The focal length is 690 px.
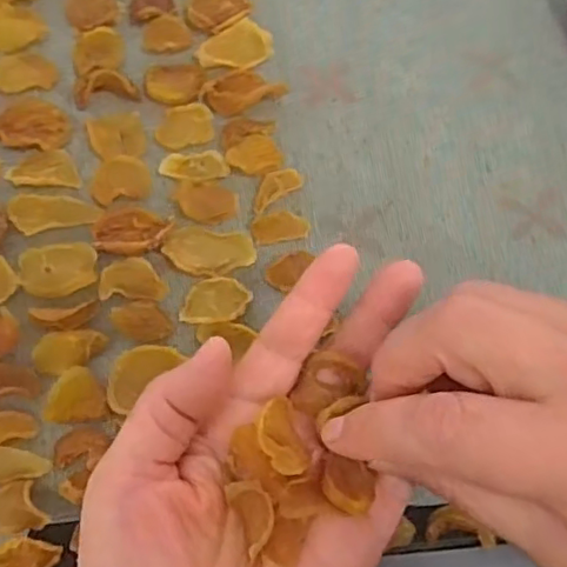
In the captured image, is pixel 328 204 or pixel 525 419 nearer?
pixel 525 419

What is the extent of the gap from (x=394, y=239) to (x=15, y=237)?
180 mm

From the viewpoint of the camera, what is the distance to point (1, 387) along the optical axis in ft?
0.942

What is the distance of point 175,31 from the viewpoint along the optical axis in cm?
35.1

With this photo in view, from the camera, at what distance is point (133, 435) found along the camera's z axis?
0.705 feet

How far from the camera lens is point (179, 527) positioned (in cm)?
21.0

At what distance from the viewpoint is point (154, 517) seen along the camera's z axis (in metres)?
0.207

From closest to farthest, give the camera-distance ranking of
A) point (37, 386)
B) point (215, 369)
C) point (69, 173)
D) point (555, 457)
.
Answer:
point (555, 457)
point (215, 369)
point (37, 386)
point (69, 173)

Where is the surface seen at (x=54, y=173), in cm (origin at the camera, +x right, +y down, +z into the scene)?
(-11.0, -5.3, 32.4)

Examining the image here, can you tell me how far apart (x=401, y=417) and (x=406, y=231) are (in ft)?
0.525

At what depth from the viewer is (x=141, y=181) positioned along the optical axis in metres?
0.325

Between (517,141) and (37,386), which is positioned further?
(517,141)

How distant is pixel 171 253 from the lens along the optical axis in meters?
0.316

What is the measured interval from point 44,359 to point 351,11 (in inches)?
9.50

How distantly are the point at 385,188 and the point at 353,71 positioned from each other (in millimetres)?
68

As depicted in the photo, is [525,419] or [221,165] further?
[221,165]

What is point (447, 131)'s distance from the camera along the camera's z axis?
1.180ft

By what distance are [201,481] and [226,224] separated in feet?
0.455

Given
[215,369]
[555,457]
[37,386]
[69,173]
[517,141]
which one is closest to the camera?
[555,457]

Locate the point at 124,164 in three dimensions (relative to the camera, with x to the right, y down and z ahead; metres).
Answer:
(-0.076, -0.056, 0.322)

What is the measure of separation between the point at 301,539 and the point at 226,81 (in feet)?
0.723

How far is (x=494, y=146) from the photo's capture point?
0.358 metres

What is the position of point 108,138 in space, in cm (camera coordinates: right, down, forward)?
(-8.4, -7.0, 32.9)
